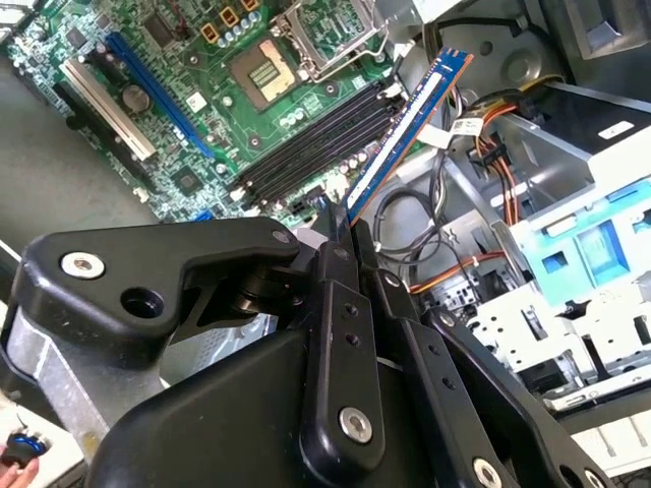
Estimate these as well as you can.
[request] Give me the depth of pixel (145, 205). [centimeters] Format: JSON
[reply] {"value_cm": 36.5}
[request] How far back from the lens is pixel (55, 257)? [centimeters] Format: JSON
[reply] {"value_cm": 6.9}
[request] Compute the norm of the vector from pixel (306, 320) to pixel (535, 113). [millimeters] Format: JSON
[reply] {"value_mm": 237}
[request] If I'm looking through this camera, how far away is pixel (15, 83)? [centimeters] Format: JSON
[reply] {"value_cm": 30.7}
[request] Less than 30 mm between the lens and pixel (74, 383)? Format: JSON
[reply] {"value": false}
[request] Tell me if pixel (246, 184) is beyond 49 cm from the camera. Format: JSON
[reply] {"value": false}
